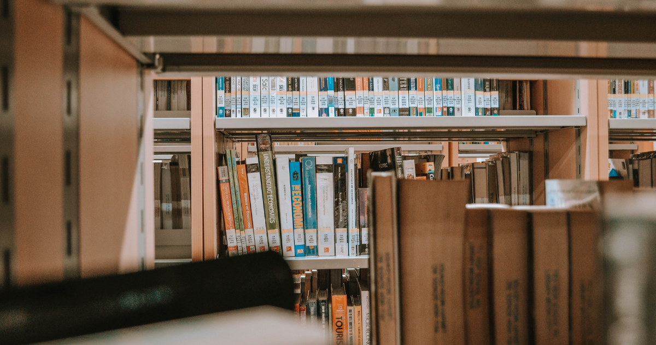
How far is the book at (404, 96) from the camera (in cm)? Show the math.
Edges: (403, 77), (404, 116)
Physical span ≈ 14.9 cm
Span in pixels = √((404 - 403)² + (116 - 77)²) = 39 px
Focal length ≈ 340 px
Distance = focal length · physical span / span in pixels = 340 · 14.9 / 39 = 129.9 cm
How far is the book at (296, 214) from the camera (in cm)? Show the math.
Edges: (294, 161), (300, 256)
Physical span ≈ 33.5 cm
Span in pixels = √((300 - 294)² + (256 - 161)²) = 95 px
Distance = focal length · physical span / span in pixels = 340 · 33.5 / 95 = 119.9 cm
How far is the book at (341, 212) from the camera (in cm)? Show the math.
Edges: (339, 156), (341, 256)
Physical span ≈ 35.9 cm
Span in pixels = √((341 - 339)² + (256 - 156)²) = 100 px
Distance = focal length · physical span / span in pixels = 340 · 35.9 / 100 = 122.1 cm
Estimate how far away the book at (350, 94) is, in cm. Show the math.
Edges: (349, 77), (351, 116)
Physical span ≈ 14.9 cm
Span in pixels = √((351 - 349)² + (116 - 77)²) = 39 px
Distance = focal length · physical span / span in pixels = 340 · 14.9 / 39 = 129.9 cm
